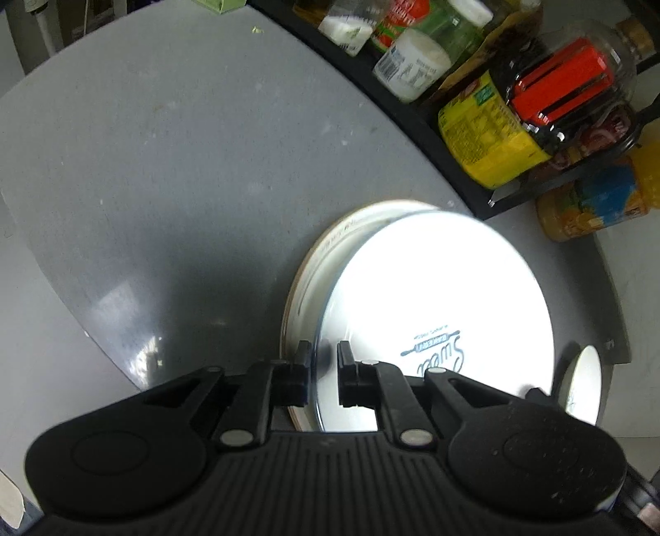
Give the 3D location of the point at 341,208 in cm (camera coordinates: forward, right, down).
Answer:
(21.0, 0.9, -4.4)

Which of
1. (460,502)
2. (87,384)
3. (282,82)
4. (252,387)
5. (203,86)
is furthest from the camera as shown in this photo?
(282,82)

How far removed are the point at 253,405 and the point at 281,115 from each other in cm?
20.2

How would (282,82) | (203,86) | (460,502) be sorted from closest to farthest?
(460,502)
(203,86)
(282,82)

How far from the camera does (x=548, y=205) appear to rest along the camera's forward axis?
1.054ft

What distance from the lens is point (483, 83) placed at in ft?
0.624

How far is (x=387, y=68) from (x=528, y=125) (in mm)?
130

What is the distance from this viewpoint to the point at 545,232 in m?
0.342

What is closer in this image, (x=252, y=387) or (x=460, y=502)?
(x=460, y=502)

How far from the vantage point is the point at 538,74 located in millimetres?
147

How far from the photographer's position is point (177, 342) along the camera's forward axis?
15.0cm

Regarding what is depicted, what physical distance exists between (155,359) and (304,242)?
0.375 feet

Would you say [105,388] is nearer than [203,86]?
Yes

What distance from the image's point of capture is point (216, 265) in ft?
0.550

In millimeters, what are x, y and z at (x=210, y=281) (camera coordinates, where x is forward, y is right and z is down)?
(165, -66, 5)

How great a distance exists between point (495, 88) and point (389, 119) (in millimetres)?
103

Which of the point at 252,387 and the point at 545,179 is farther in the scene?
the point at 545,179

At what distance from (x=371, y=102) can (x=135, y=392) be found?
0.940ft

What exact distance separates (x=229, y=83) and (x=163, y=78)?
5.3 centimetres

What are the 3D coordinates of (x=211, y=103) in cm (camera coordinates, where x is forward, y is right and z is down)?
(18.5, -8.4, -12.1)

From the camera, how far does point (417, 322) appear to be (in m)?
0.183

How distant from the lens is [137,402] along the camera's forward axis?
0.065 metres

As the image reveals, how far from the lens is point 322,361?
0.143 meters
